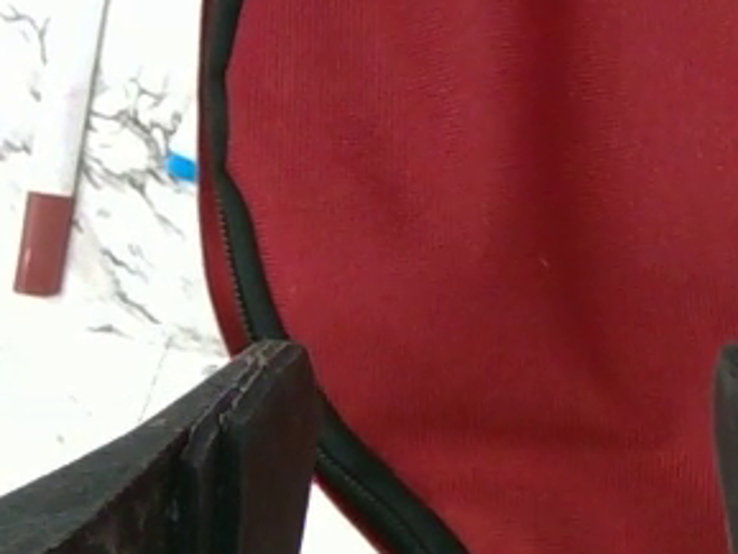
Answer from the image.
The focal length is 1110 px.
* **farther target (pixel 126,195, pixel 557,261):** Pixel 126,195
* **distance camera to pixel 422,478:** 22.1 cm
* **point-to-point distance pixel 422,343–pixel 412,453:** 2.2 cm
